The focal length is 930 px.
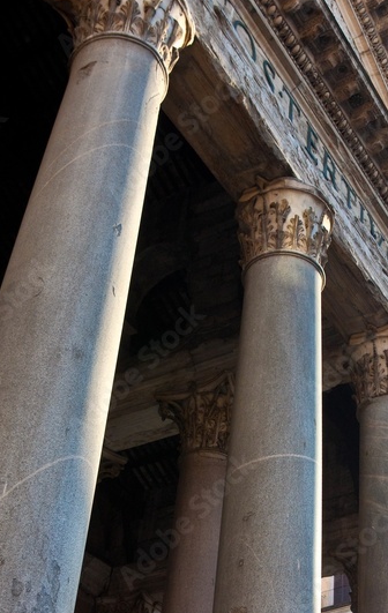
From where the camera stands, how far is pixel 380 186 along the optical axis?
11.4 metres

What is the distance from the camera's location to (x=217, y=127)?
8.80 meters

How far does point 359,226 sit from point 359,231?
0.27ft

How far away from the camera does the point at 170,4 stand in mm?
7343

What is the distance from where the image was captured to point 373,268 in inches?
420

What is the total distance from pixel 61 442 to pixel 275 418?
2.89 meters

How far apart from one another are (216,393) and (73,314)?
6.05m

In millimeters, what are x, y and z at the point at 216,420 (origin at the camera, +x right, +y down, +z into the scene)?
(267, 1357, 10941)

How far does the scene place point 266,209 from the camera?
29.3ft

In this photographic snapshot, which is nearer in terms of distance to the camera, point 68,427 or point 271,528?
point 68,427

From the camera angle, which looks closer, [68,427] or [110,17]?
[68,427]

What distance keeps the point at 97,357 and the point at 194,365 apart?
256 inches

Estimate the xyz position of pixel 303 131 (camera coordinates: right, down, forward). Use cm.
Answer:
(115, -184, 992)

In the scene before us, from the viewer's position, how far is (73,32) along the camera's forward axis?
7330 millimetres

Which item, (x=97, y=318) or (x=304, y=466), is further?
(x=304, y=466)

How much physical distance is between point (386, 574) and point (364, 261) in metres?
3.44

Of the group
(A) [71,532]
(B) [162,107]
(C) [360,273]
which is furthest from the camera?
(C) [360,273]

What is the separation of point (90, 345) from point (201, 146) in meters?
4.12

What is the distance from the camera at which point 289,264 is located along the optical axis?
856cm

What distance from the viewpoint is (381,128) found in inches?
428

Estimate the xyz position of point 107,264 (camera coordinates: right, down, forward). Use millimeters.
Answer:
(-520, -249, 5675)

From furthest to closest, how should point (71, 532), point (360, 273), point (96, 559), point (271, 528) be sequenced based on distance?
point (96, 559), point (360, 273), point (271, 528), point (71, 532)

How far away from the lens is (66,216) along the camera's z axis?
225 inches
